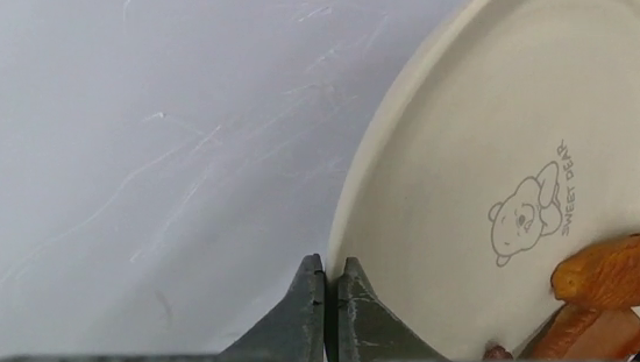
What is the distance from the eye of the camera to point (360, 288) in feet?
0.372

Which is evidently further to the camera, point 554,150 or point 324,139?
point 324,139

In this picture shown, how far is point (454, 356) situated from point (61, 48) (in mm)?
262

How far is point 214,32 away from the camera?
0.335 meters

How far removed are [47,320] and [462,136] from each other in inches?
13.81

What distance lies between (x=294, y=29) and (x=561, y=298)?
25.8 cm

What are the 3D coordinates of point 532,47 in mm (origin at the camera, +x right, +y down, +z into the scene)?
(65, -41, 152)

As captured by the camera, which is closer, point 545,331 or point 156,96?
point 545,331

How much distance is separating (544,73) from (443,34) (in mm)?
65

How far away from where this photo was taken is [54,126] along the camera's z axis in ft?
1.008

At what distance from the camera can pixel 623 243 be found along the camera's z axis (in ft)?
0.646

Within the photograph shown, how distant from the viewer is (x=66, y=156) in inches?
12.62

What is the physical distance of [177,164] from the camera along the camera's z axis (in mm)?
370

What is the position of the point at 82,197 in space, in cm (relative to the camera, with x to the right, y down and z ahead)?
(-15.9, 1.1, 34.0)

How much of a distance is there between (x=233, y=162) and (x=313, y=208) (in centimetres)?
11.0

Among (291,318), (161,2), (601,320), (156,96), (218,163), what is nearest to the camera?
(291,318)

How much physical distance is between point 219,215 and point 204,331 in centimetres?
13.4

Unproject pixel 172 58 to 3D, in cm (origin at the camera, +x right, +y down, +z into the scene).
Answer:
(-9.4, -7.8, 32.8)

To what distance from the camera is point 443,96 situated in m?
0.140

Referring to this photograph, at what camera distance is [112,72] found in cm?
31.1

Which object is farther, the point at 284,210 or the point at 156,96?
the point at 284,210

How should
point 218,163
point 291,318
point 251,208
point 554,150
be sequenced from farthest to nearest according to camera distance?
point 251,208
point 218,163
point 554,150
point 291,318

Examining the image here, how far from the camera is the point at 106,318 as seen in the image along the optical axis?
40.4 centimetres
